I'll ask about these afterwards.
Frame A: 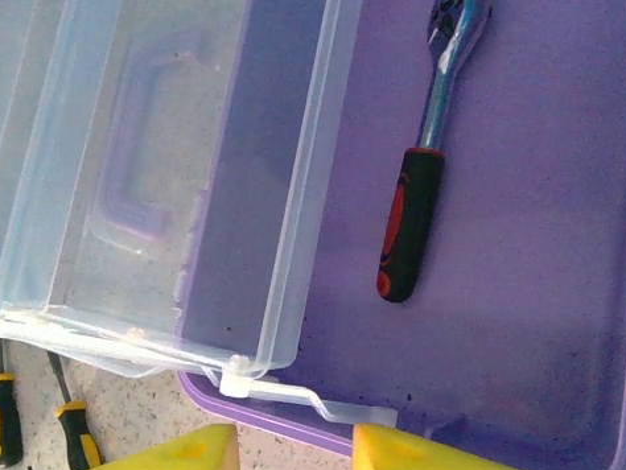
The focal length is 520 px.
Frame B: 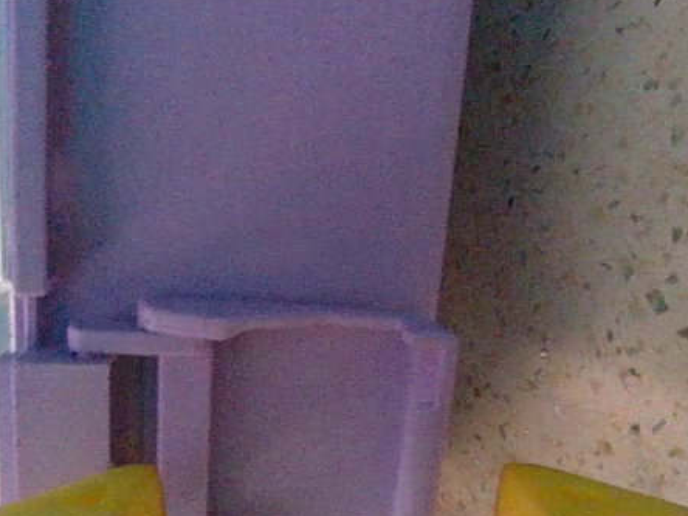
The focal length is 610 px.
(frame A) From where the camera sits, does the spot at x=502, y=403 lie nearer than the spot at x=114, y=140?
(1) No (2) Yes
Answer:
(2) Yes
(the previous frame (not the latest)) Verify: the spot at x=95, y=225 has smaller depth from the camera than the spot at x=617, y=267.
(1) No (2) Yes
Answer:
(1) No
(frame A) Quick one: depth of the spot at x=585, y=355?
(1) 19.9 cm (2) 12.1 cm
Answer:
(1) 19.9 cm
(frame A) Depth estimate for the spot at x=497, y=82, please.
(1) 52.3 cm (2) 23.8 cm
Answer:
(2) 23.8 cm
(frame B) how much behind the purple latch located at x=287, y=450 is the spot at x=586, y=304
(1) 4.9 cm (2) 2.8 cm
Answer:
(2) 2.8 cm
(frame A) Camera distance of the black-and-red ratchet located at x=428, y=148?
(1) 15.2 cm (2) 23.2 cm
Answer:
(2) 23.2 cm
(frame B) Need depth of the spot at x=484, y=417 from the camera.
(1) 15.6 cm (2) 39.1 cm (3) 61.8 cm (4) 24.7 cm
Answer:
(1) 15.6 cm
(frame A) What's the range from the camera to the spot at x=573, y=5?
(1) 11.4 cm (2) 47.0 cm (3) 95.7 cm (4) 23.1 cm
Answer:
(4) 23.1 cm
